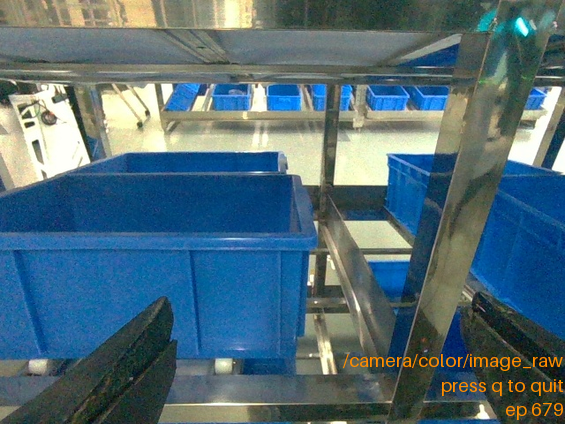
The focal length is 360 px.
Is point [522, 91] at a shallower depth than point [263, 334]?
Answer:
yep
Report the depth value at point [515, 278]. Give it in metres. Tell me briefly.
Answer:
Maybe 0.524m.
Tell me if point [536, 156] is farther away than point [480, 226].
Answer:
yep
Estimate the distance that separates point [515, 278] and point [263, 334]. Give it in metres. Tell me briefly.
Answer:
Around 0.377m.
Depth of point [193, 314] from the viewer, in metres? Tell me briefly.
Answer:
The depth is 0.410m.
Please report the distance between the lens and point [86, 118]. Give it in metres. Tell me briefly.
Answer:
Around 0.928m.
